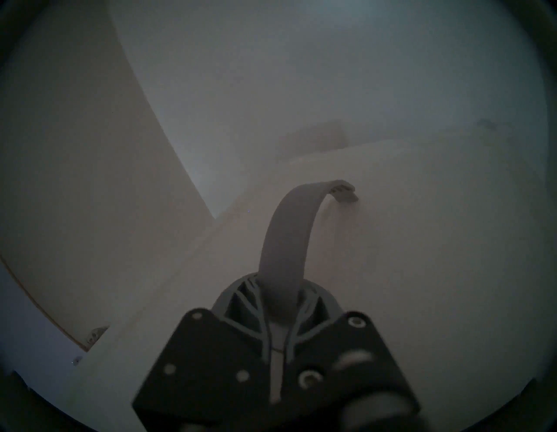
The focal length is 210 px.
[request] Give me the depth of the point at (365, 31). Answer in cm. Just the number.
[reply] 32.2
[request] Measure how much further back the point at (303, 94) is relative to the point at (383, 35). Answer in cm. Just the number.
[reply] 10.9
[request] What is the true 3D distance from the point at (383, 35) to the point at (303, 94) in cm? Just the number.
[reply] 18.7
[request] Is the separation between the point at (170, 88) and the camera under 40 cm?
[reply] no
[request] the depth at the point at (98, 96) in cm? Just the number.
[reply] 41.9
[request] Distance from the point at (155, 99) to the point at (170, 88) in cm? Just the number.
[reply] 6.8
